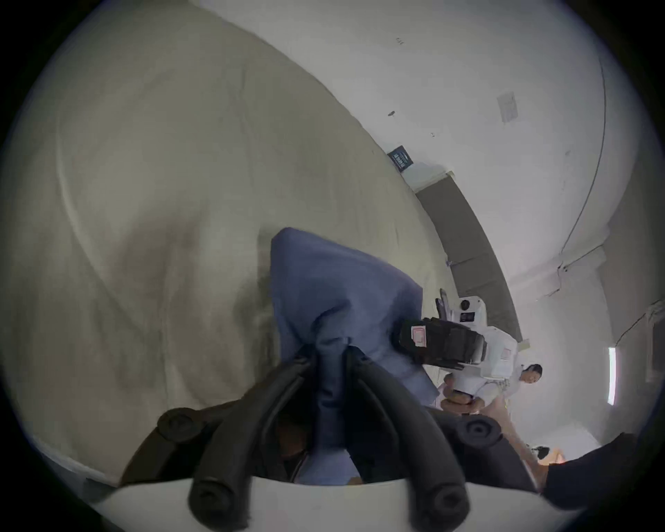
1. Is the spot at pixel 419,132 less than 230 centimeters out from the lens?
yep
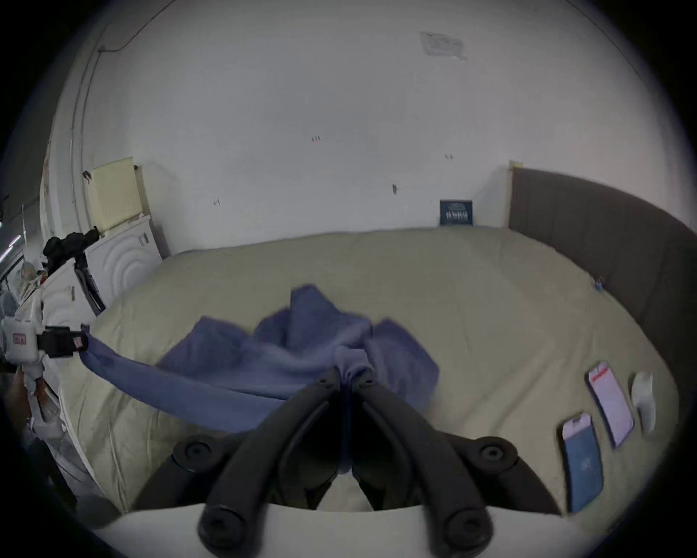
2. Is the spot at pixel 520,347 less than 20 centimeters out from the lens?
nope
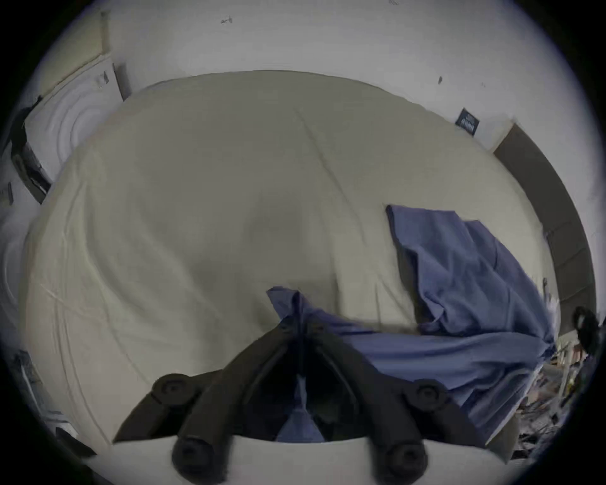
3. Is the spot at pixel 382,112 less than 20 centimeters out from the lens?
nope
